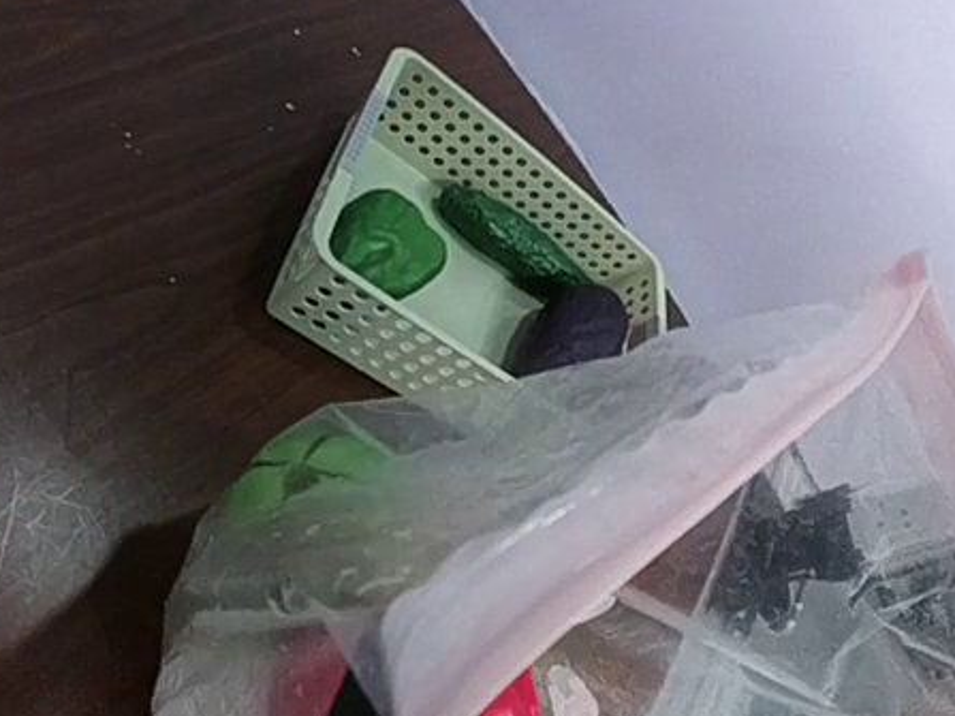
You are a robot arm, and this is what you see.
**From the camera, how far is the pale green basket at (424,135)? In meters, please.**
approx. 0.540 meters

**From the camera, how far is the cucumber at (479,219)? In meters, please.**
approx. 0.544 meters

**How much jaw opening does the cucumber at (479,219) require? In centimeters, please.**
approx. 4.4 centimeters

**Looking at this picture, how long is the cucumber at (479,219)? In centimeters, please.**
approx. 12.3 centimeters

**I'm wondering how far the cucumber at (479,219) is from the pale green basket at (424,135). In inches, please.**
approx. 3.0 inches

